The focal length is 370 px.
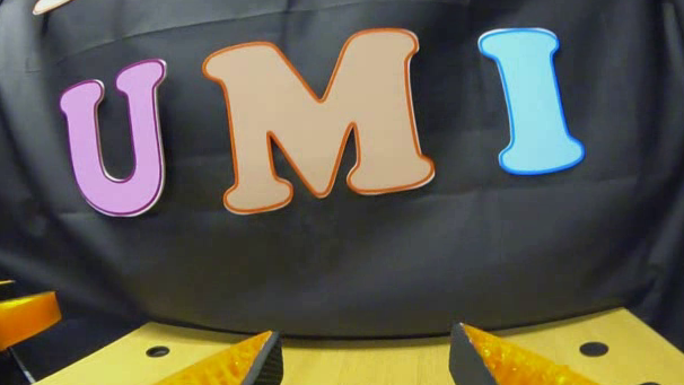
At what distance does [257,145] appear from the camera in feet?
1.869

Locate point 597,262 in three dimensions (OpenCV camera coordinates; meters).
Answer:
(0.471, 0.152, 0.537)

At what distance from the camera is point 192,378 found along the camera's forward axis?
4.08 inches

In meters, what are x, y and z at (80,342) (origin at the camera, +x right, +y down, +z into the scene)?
(-0.704, 0.458, 0.698)

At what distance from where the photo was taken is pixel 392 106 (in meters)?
0.561

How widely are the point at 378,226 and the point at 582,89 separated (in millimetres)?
460

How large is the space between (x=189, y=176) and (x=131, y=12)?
1.335ft

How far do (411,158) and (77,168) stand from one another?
2.123 ft

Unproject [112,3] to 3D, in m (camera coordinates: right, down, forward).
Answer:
(-0.494, -0.445, 0.549)

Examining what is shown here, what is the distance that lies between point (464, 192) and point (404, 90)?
21.4cm

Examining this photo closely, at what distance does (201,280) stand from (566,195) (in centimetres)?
68.9

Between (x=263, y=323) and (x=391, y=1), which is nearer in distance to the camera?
(x=391, y=1)

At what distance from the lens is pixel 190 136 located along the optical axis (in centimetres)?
56.8

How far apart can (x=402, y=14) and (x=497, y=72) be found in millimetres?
194

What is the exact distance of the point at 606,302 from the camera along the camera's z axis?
0.541 m

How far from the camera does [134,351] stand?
62.5cm

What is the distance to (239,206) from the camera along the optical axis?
1.939 ft

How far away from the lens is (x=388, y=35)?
0.532 metres

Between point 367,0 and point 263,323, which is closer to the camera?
point 367,0

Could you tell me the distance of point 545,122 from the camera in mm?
535
